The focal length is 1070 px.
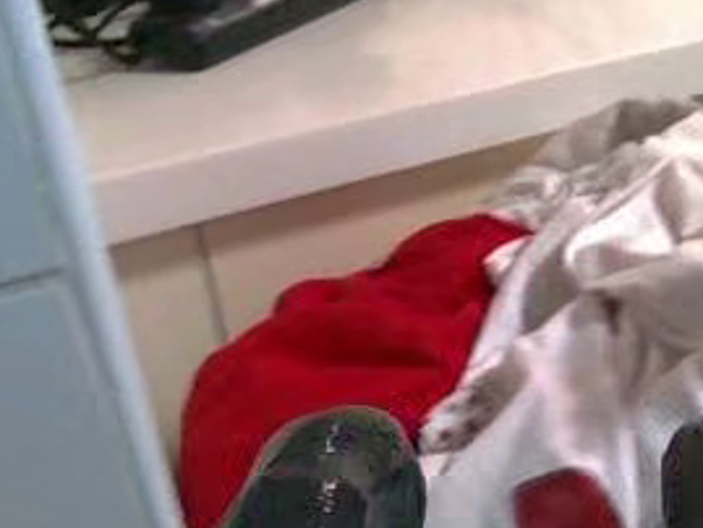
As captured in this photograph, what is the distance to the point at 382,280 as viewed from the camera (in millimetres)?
483

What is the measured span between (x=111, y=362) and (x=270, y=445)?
0.665 ft

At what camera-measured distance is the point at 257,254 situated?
59.2 centimetres

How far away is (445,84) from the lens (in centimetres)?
61.2

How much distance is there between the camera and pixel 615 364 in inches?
13.27

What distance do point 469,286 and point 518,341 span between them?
6.6cm

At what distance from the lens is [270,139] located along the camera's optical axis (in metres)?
0.572

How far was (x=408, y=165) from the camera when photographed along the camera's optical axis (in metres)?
0.591

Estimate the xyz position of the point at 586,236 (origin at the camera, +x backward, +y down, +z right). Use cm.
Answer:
(-42.2, -1.1, 9.4)

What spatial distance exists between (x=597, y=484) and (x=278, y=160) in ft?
1.102

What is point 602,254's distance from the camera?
1.338 feet

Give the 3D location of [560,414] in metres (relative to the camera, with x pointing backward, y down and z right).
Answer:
(-0.310, 0.045, 0.062)

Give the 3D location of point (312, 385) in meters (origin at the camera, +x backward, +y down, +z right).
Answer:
(-0.422, 0.048, -0.015)

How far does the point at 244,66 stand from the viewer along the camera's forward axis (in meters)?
0.683

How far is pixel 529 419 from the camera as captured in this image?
307 mm

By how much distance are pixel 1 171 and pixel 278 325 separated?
217 mm

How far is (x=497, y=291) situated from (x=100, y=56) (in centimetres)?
39.8

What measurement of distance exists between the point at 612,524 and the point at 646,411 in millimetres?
53
